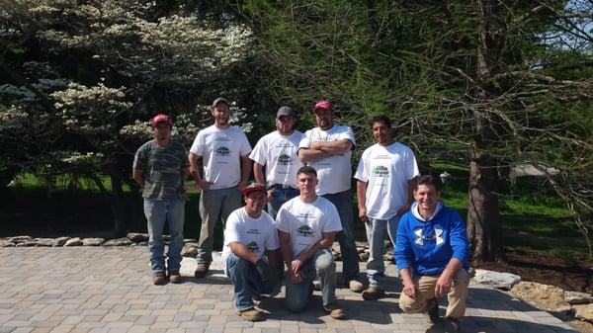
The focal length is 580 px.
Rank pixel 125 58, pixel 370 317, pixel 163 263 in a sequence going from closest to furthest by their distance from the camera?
1. pixel 370 317
2. pixel 163 263
3. pixel 125 58

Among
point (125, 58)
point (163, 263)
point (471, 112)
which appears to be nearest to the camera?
point (163, 263)

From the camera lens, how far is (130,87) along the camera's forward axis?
9.60 meters

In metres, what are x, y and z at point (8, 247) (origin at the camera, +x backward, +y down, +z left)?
(-7.55, 1.05, 3.73)

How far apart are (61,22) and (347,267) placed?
641cm

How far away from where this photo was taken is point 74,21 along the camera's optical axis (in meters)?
9.11

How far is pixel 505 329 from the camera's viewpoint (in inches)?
181

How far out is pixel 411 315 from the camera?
4801 mm

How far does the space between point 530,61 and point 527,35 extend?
36cm

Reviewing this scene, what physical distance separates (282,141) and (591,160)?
316cm

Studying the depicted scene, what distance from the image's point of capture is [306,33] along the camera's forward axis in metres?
7.28

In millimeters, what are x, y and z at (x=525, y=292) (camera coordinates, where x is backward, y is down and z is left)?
(-6117, 1326, -2398)

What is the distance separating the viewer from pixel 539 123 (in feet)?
22.1

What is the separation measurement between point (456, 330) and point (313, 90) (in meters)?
3.80

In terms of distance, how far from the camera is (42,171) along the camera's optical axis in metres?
9.66

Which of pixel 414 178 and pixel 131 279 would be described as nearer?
pixel 414 178

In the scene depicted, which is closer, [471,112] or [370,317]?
[370,317]

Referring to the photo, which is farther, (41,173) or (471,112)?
(41,173)

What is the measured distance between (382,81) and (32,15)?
549cm

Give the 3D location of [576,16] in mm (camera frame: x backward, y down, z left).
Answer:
(-6289, -1619, -3019)

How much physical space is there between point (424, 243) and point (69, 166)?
22.6 ft

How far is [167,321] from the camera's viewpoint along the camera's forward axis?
15.1 ft

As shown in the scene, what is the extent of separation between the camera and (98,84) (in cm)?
911
